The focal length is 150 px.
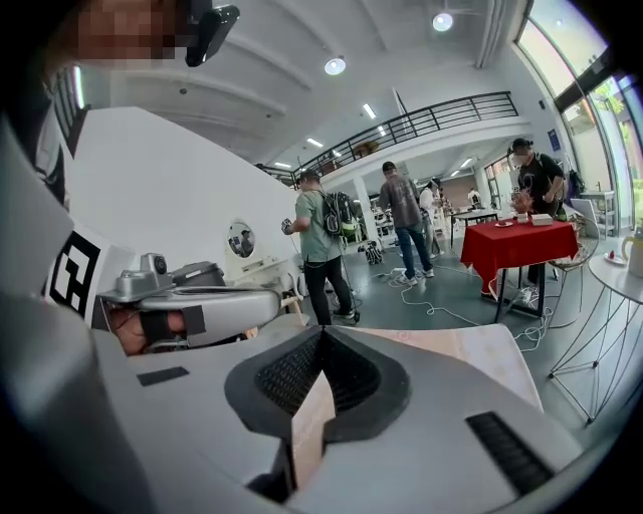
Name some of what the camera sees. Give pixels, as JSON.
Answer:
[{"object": "red table", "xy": [521, 247]}]

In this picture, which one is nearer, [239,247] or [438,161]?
[239,247]

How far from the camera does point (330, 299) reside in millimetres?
2161

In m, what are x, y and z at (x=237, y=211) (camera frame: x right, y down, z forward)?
(-1.344, -0.654, 2.175)

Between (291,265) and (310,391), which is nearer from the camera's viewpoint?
(310,391)

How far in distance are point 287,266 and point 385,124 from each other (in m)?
4.706

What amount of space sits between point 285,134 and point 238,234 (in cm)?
528.7

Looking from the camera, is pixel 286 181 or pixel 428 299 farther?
pixel 286 181

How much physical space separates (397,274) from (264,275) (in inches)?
80.36

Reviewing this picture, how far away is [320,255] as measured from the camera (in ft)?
4.512

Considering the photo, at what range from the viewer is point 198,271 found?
103.1 centimetres

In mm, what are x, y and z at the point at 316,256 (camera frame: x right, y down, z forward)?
(-56, 32, 1375)

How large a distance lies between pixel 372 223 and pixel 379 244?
2.038 ft

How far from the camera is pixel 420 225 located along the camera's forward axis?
176.1cm

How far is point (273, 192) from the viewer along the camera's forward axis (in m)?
2.816

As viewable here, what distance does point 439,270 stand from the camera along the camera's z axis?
1974mm

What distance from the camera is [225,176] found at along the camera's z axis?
205.7 cm

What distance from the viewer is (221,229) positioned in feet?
6.356
